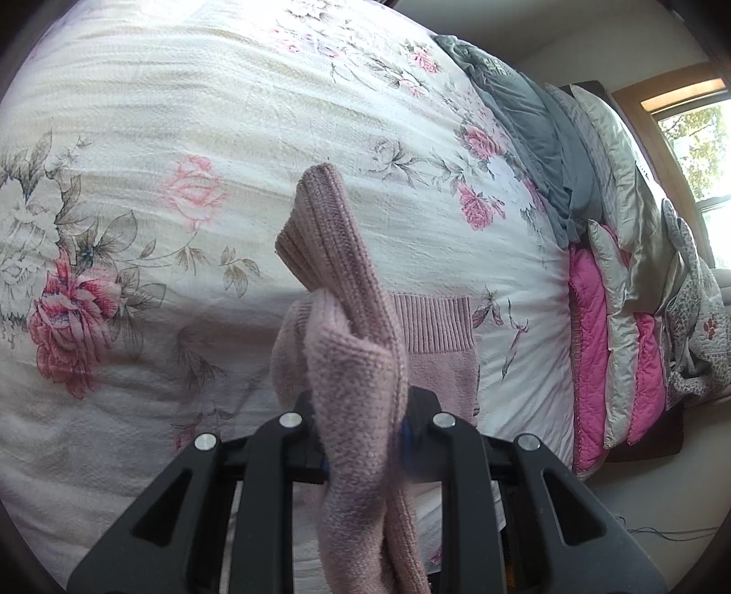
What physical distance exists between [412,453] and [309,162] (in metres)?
0.320

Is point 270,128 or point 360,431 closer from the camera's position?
point 360,431

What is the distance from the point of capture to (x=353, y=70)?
0.375 m

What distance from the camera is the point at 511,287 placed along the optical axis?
45.2 cm

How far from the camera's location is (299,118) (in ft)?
0.977

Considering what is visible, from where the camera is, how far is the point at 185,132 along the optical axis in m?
0.207

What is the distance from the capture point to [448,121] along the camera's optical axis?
483 mm

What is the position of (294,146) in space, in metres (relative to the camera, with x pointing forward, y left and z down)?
(0.289, 0.086, -0.183)

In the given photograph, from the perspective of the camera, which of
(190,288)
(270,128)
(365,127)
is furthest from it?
(365,127)

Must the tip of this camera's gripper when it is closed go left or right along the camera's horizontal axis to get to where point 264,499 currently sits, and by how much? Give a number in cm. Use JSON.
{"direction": "left", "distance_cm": 2.3}

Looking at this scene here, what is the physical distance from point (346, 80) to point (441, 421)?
1.624ft

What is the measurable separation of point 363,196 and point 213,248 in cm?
19.2

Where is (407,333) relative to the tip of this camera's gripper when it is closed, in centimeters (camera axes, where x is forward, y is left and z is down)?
(20.6, -4.8, 0.4)

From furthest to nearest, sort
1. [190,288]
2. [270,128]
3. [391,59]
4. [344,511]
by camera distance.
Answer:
1. [391,59]
2. [270,128]
3. [190,288]
4. [344,511]

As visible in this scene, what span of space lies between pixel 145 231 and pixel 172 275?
1.92 inches

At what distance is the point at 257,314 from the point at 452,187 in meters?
0.357

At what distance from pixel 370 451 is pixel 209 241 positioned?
0.236 metres

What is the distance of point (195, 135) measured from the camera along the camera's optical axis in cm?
21.4

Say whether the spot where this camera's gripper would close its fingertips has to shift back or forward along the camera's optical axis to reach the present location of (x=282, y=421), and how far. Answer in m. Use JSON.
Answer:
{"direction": "back", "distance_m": 0.056}

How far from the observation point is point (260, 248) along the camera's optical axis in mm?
260

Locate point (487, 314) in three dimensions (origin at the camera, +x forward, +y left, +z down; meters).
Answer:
(0.419, -0.190, 0.021)

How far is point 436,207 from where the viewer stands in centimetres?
39.2

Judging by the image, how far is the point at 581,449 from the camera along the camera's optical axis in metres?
0.575

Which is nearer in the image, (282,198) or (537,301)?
(282,198)

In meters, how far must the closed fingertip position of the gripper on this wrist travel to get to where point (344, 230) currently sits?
0.070

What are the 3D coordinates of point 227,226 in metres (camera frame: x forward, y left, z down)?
(0.241, 0.135, -0.072)

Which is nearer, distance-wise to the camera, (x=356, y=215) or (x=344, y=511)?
(x=344, y=511)
